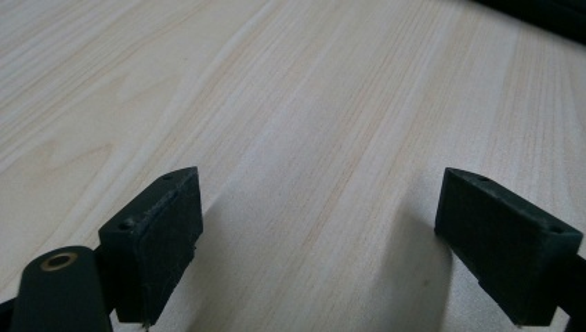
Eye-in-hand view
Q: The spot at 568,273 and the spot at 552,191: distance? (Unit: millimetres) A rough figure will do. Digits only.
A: 66
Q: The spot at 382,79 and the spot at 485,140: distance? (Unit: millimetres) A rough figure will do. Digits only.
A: 50
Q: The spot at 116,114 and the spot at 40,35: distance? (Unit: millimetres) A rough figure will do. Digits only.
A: 71
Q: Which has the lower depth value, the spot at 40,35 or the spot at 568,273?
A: spot at 568,273
